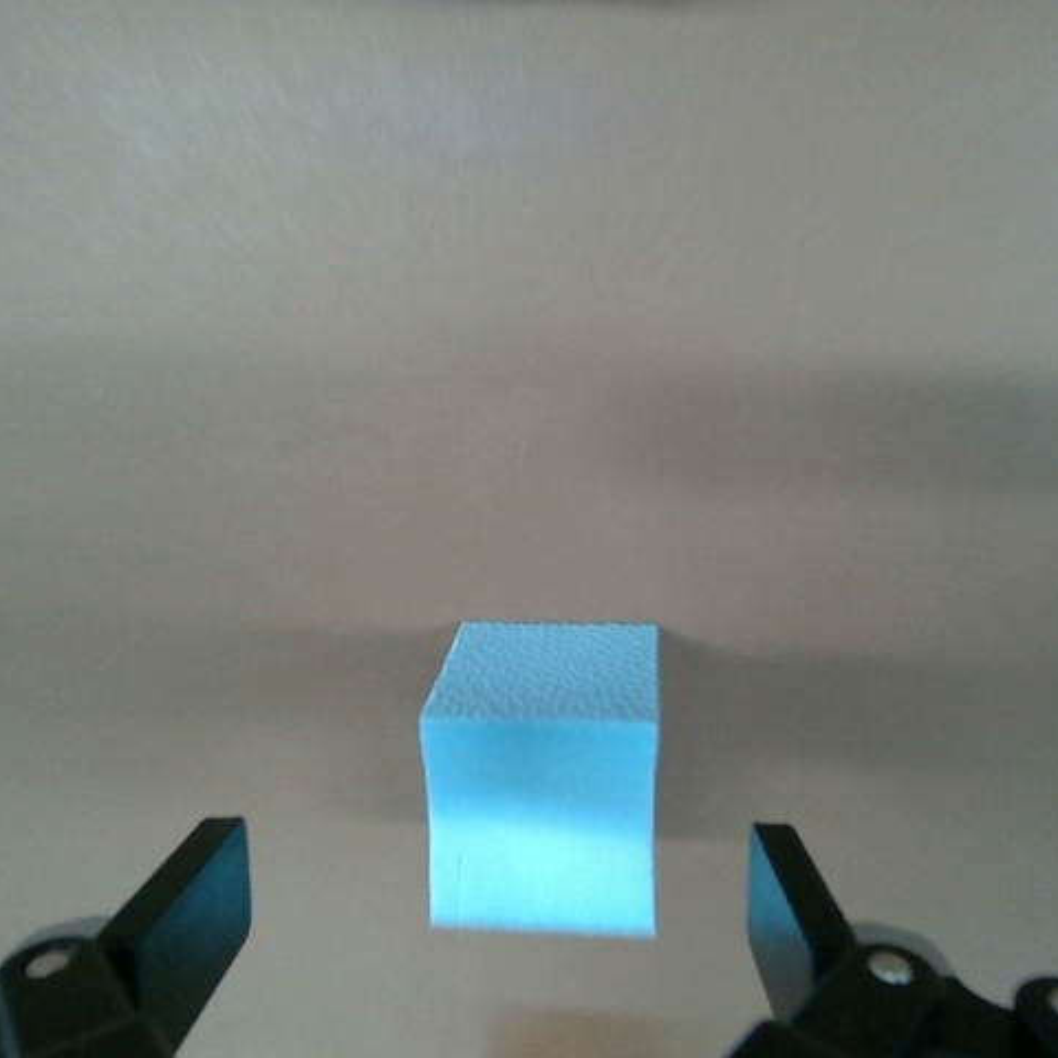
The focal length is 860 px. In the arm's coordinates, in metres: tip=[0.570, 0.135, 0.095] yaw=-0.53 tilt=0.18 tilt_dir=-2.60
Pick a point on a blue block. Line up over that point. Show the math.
Blue block: pixel (541, 721)
Spot straight below the gripper: (531, 736)
Gap right in the image ~ 0.002 m
Gap up in the image ~ 0.004 m
Image right, in the arm's axes = (cos(yaw), sin(yaw)) = (cos(-0.53), sin(-0.53)) = (0.863, -0.506)
Image up, in the arm's axes = (-sin(yaw), cos(yaw)) = (0.506, 0.863)
Move = gap right * image right + gap up * image up = 0.002 * (0.863, -0.506) + 0.004 * (0.506, 0.863) = (0.004, 0.002) m
Target = tip + move = (0.570, 0.135) + (0.004, 0.002) = (0.574, 0.137) m
Distance to move = sqrt(0.004**2 + 0.002**2) = 0.004 m
Lined up before the move (within 0.02 m)? 0.004 < 0.02, so yes
